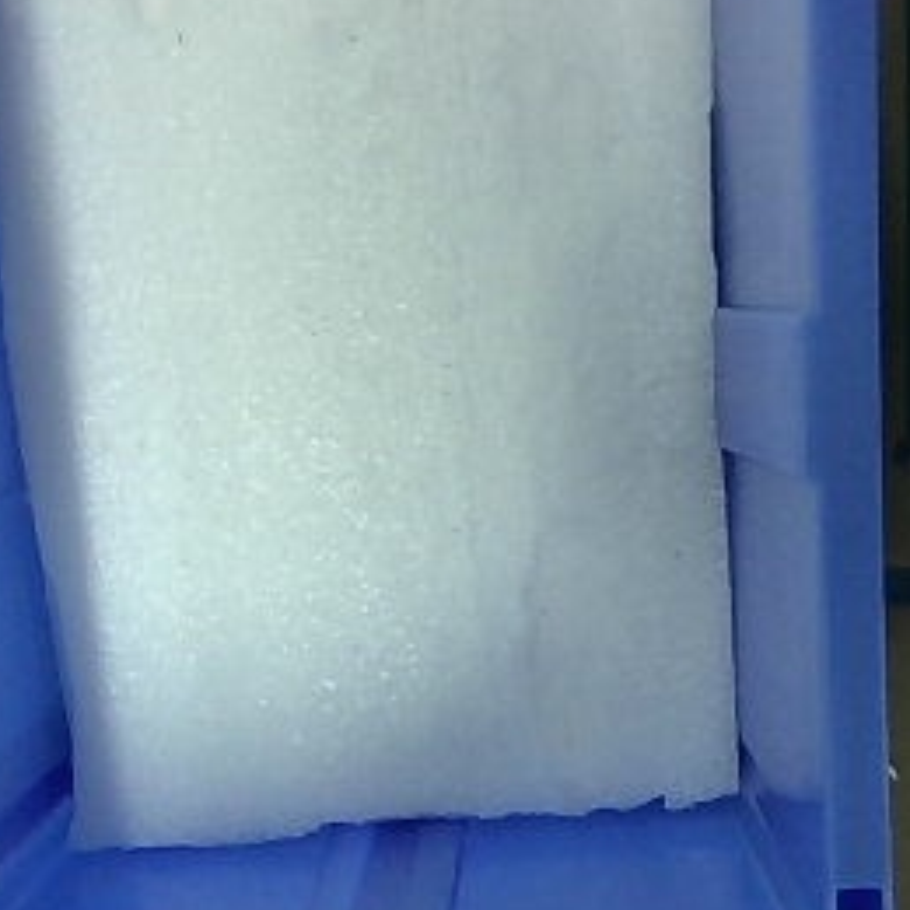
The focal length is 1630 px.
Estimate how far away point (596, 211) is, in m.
0.383
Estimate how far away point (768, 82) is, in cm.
31.9
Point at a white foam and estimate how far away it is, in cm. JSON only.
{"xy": [341, 54], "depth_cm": 37.6}
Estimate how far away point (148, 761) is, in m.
0.407
